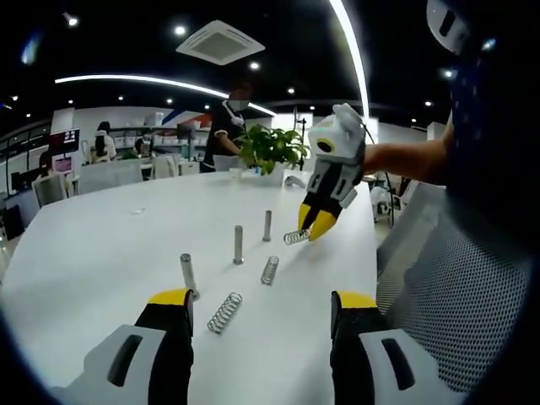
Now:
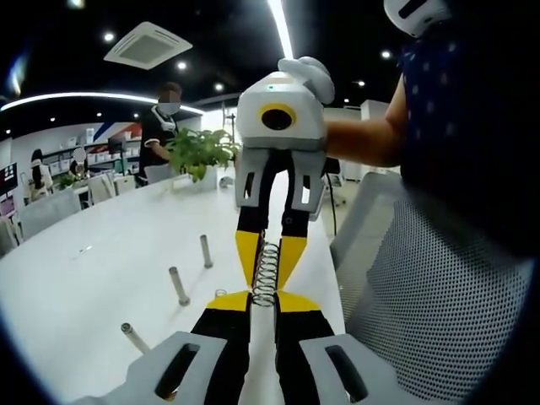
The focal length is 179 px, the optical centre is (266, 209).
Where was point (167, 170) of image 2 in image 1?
[235, 161]
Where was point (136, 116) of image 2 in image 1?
[206, 107]
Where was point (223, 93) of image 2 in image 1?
[295, 97]
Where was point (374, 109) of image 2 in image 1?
[438, 131]
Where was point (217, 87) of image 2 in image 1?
[289, 91]
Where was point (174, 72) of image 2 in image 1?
[246, 71]
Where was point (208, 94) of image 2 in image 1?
[281, 96]
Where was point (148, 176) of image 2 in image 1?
[215, 164]
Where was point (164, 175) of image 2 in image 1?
[232, 165]
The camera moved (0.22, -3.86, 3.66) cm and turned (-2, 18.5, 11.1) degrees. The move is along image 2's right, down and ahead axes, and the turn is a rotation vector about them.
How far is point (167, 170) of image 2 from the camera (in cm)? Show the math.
Match in image 1: (235, 161)
Lens distortion: too large to triangulate
Depth ~ 127.3 cm
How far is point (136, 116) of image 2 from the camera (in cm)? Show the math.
Match in image 1: (206, 107)
Lens distortion: too large to triangulate
Depth ~ 334.1 cm
